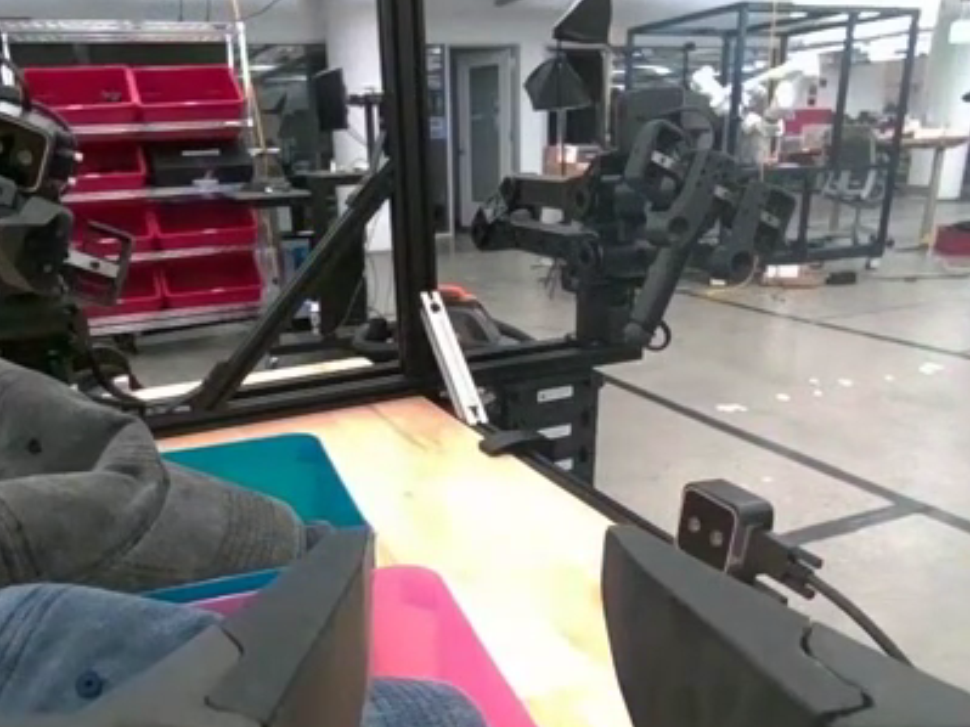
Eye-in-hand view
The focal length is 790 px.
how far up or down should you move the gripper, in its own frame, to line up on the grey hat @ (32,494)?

Down: 8.8 centimeters

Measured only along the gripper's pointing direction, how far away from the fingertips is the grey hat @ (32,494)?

21.5 centimeters

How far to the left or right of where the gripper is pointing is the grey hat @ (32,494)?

Left: 18.0 centimeters

